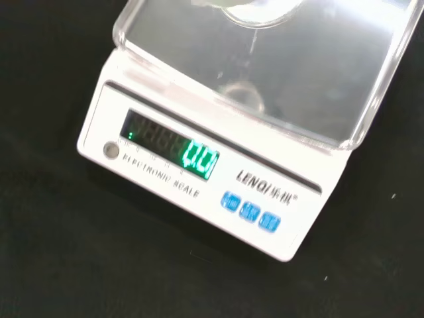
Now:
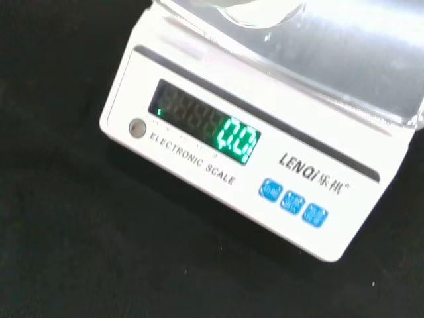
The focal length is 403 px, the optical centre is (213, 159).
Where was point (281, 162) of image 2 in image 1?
[238, 177]
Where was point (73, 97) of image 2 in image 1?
[52, 120]
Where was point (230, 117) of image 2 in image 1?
[192, 140]
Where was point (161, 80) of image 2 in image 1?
[130, 110]
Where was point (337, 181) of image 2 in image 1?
[286, 193]
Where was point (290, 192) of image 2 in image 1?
[247, 203]
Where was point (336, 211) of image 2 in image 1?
[287, 218]
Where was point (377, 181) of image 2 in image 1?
[320, 192]
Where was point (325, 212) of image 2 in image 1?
[278, 219]
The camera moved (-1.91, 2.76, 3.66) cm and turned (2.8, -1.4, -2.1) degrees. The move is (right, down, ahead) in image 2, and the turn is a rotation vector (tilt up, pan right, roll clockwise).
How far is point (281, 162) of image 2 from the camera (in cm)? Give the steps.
In image 1: (238, 177)
Lens distortion: small
Without the rotation = (238, 177) rotated by (-2.8, 1.4, 2.1) degrees = (247, 198)
Parallax in y = 198 - 162 = 36 px
Pixels from centre = 198 - 159 = 39 px
Depth = (focal length * move down - pixels from centre * move ahead) / parallax = (403 * 2.76 - 39 * 3.66) / 36 = (1112.28 - 142.74) / 36 = 969.54 / 36 = 26.9 cm
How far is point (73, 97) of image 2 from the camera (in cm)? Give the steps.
In image 1: (52, 120)
Lens distortion: small
Without the rotation = (52, 120) rotated by (-2.8, 1.4, 2.1) degrees = (65, 134)
Parallax in y = 134 - 97 = 37 px
Pixels from centre = 134 - 159 = -25 px
Depth = (focal length * move down - pixels from centre * move ahead) / parallax = (403 * 2.76 - (-25) * 3.66) / 37 = (1112.28 - (-91.5)) / 37 = 1203.78 / 37 = 32.5 cm
